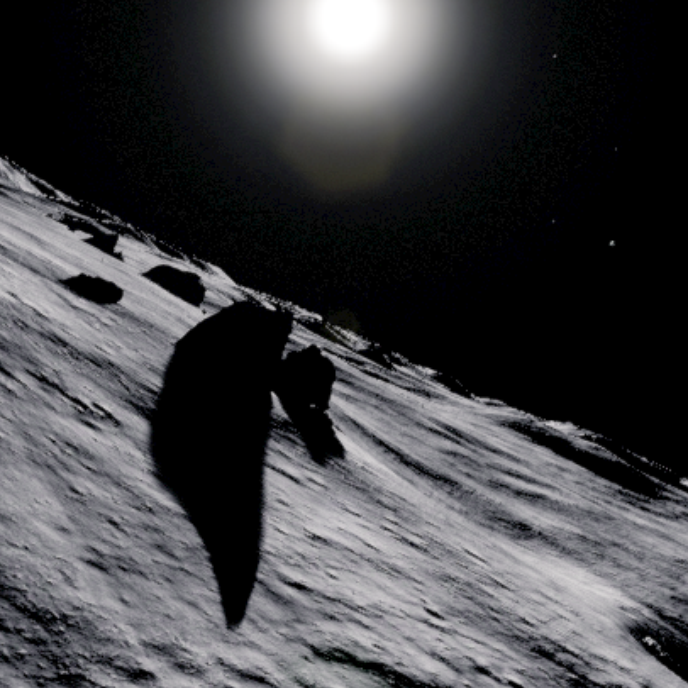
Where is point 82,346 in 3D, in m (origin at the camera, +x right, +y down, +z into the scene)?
(-12.12, 0.28, 25.17)

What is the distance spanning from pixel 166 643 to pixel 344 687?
4.23m

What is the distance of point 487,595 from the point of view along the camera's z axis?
22205 millimetres

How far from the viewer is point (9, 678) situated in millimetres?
7634

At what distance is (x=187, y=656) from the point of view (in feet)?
33.1

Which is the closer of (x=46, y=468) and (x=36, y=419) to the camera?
(x=46, y=468)

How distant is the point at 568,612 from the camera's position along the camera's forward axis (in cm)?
2687

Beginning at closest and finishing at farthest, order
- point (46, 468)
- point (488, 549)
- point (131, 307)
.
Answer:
point (46, 468) < point (488, 549) < point (131, 307)

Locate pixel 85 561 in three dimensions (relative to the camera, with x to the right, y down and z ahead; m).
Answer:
(-5.55, 4.72, 11.10)

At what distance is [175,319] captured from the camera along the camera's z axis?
52.3 metres

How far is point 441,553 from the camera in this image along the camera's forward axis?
81.9 ft

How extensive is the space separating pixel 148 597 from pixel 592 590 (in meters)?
61.7

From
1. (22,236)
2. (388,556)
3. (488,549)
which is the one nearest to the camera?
(388,556)

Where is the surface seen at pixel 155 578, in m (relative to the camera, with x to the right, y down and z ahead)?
(-4.35, 5.43, 11.84)

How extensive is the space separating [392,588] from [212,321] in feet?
94.3

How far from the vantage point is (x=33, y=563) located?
1008 centimetres

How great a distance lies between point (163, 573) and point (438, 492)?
6847 centimetres

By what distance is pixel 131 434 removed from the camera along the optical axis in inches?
753

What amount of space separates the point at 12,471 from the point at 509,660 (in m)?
16.2

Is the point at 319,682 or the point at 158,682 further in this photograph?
the point at 319,682

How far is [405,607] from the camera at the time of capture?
17.1 m

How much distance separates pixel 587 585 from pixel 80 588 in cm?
6593

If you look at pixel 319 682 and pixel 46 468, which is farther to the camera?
pixel 46 468
